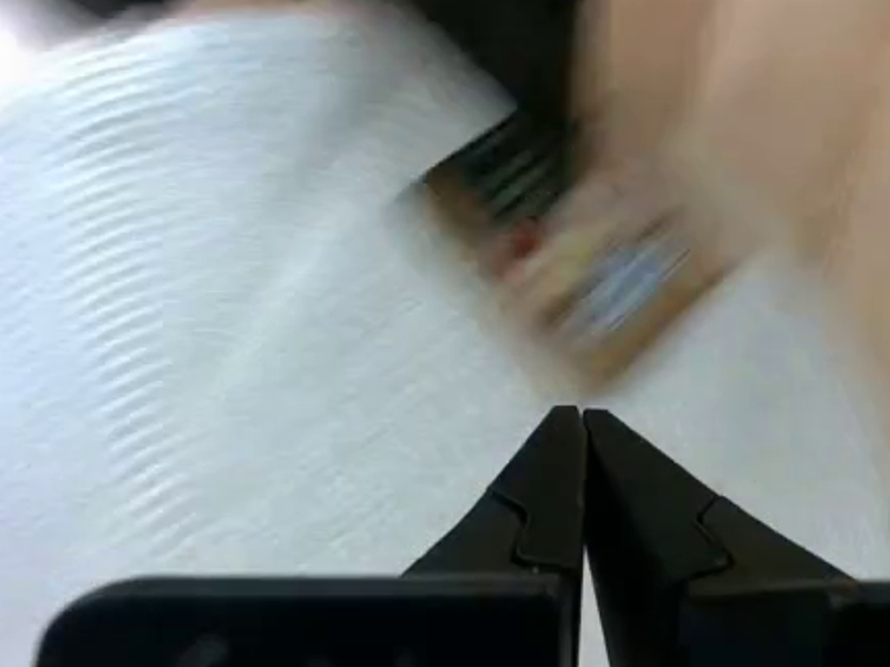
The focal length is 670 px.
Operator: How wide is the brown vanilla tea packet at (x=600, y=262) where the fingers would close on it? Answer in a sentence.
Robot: For the brown vanilla tea packet at (x=600, y=262), the width is 8.1 centimeters.
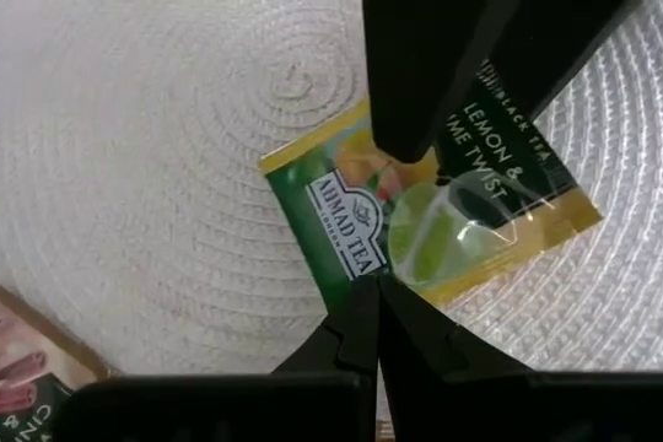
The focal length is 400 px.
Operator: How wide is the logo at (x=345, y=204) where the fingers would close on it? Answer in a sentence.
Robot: For the logo at (x=345, y=204), the width is 1.5 centimeters.
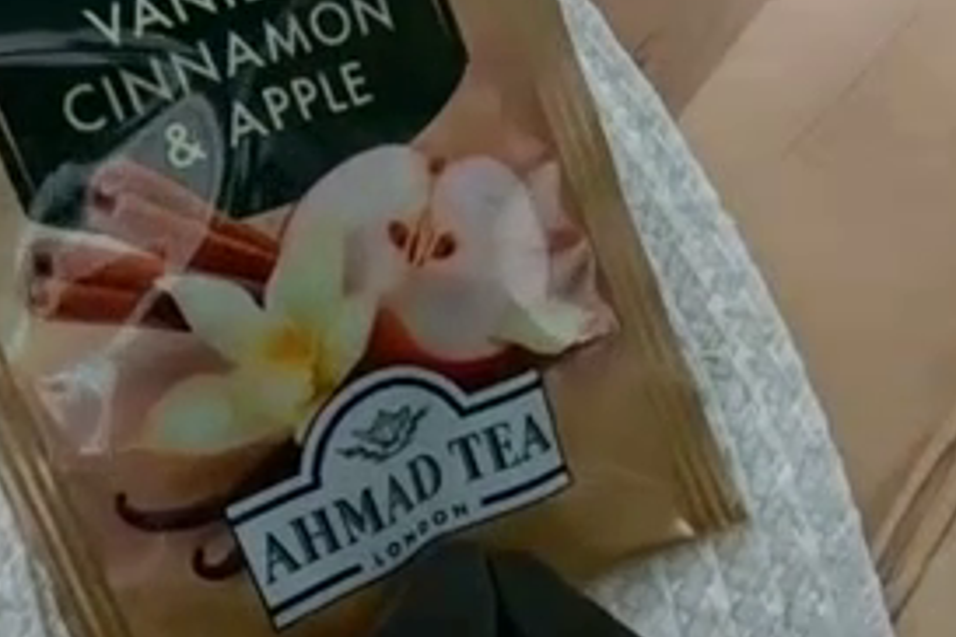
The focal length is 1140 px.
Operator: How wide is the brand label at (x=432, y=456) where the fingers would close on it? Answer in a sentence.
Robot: For the brand label at (x=432, y=456), the width is 1.6 centimeters.
